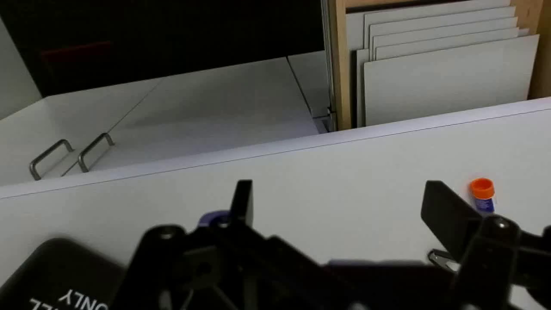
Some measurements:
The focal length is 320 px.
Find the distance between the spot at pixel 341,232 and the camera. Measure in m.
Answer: 0.487 m
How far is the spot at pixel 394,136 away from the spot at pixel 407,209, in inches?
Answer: 4.9 in
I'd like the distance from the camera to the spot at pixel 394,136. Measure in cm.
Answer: 42.3 cm
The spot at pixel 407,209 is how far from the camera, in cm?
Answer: 47.5 cm
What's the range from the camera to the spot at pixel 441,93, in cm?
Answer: 53.9 cm
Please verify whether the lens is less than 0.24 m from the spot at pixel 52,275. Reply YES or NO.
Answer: NO
